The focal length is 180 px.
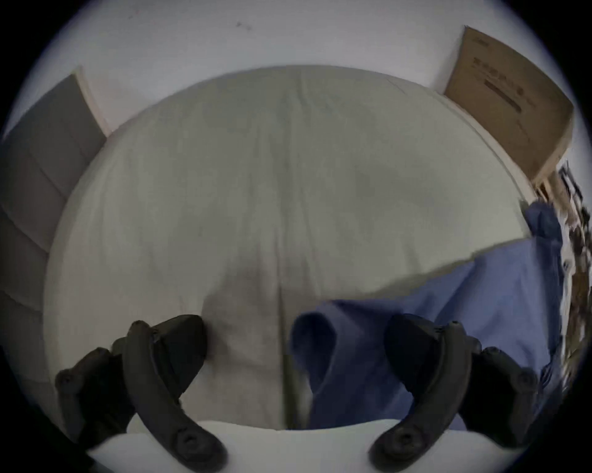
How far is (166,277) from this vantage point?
79mm

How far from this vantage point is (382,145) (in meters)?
0.13

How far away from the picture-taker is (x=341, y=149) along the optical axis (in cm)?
12.0

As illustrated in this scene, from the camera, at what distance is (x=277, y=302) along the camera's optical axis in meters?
0.08

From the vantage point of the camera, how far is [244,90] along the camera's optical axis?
18.1 cm

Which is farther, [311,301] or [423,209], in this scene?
[423,209]

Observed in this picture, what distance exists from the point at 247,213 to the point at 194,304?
0.185ft

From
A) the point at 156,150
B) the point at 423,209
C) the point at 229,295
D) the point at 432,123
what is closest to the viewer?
the point at 229,295

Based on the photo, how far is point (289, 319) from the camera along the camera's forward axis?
75 millimetres

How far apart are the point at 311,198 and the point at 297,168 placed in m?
0.03

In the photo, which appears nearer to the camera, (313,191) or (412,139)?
(313,191)

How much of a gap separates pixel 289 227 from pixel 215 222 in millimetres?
43

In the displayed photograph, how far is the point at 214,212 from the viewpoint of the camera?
96 mm

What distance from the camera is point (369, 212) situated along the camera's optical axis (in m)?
0.10

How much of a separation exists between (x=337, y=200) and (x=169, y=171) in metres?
0.13

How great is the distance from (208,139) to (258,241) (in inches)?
4.46

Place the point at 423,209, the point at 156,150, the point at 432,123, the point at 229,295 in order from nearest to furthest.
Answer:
the point at 229,295 → the point at 423,209 → the point at 156,150 → the point at 432,123

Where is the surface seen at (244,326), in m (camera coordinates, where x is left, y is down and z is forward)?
(0.025, 0.043, 0.076)

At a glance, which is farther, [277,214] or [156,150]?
[156,150]

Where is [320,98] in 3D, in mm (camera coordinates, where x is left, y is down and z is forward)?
(-29, -166, 165)

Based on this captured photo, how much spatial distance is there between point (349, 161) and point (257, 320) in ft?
0.38

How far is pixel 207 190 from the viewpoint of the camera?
0.10 meters

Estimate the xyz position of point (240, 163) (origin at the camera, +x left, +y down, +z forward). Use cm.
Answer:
(3.9, -5.2, 11.3)
